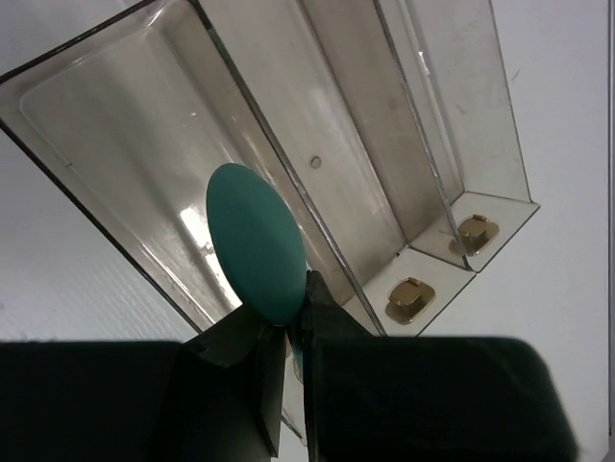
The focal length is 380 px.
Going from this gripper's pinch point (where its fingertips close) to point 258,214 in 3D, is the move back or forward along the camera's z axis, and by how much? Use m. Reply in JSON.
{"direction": "back", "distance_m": 0.048}

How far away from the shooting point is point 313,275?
0.439 ft

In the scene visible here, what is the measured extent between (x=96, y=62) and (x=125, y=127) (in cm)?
3.1

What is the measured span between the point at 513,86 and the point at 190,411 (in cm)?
37.5

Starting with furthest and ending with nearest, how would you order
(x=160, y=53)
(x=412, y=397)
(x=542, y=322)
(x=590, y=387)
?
(x=590, y=387) → (x=542, y=322) → (x=160, y=53) → (x=412, y=397)

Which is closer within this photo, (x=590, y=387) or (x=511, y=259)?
(x=511, y=259)

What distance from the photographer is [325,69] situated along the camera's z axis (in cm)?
23.5

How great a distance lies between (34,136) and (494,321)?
0.435 m

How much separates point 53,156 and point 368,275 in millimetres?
218

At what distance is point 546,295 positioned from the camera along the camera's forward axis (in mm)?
460

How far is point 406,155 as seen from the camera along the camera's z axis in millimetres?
285

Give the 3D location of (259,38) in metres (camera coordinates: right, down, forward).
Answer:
(-0.028, -0.111, 0.210)

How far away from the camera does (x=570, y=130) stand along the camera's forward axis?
39.1 centimetres

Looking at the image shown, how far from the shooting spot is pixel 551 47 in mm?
340

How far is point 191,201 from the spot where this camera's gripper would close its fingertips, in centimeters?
9.6

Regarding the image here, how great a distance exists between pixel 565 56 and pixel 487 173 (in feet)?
0.526

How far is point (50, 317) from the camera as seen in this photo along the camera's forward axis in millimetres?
195

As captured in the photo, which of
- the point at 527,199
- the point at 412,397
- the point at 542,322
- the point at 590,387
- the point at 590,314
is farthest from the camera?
the point at 590,387

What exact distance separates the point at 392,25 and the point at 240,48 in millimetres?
111

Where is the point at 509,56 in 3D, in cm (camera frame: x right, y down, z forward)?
(17.0, -15.3, 31.5)

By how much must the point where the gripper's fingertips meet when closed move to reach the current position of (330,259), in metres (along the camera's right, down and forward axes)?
(0.020, 0.001, 0.125)

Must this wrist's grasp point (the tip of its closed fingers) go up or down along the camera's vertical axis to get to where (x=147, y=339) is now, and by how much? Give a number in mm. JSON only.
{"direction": "down", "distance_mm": 45}

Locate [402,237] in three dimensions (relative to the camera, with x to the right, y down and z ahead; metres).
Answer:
(0.075, 0.001, 0.306)

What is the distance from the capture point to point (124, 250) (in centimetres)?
20.3

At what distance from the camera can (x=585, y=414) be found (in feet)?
2.085

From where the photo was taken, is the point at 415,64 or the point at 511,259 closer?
the point at 415,64
